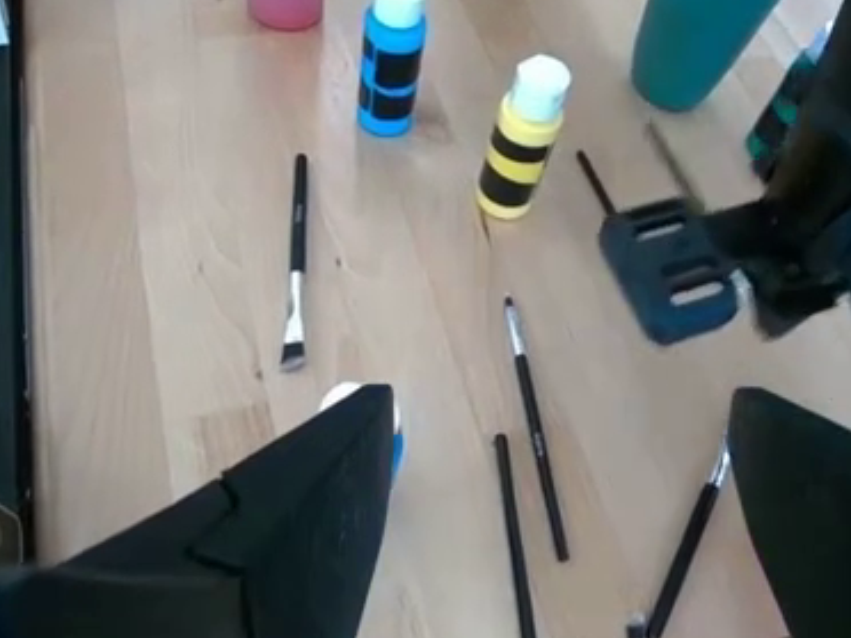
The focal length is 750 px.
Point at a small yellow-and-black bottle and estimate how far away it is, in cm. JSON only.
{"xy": [531, 110], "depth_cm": 37.2}
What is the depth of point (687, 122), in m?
0.522
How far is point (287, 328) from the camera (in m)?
0.371
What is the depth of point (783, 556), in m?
0.090
